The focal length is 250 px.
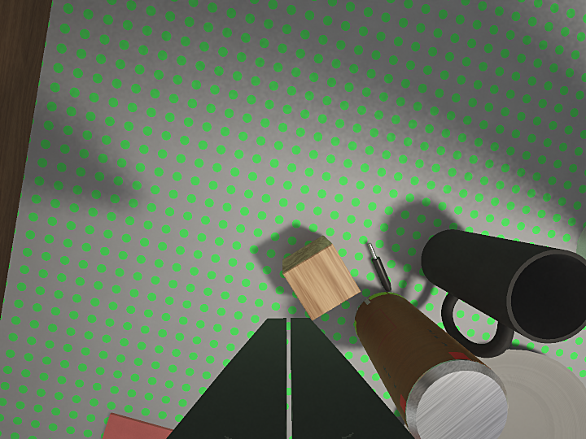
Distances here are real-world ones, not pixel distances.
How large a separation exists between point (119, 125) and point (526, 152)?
1.364 ft

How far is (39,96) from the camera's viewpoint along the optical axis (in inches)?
9.53

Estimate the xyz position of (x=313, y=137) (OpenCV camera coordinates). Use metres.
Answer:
(0.021, -0.083, 0.257)

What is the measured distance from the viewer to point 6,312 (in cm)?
25.9

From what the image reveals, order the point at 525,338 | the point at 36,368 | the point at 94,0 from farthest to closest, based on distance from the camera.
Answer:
the point at 525,338 > the point at 36,368 > the point at 94,0

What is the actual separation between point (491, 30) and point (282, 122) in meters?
0.23

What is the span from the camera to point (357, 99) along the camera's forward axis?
255 mm

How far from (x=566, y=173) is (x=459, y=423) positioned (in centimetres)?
28.3

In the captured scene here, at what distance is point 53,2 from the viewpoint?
235 mm

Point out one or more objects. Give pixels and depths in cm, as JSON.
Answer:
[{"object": "can", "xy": [430, 372], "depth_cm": 15.6}, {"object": "plug", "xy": [380, 269], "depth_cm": 26.3}, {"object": "mug", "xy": [491, 281], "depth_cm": 18.1}, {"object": "block", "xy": [319, 277], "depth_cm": 21.8}]

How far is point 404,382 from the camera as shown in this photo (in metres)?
0.17

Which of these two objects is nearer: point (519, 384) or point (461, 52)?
point (461, 52)

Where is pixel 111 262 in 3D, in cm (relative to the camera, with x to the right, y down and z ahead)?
(-18.4, 4.4, 25.9)

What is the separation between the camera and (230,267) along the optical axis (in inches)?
10.42

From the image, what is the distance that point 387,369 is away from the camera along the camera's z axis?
0.614 feet

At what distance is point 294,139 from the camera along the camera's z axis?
256mm

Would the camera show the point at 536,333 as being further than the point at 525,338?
No

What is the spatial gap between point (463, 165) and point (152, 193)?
321mm
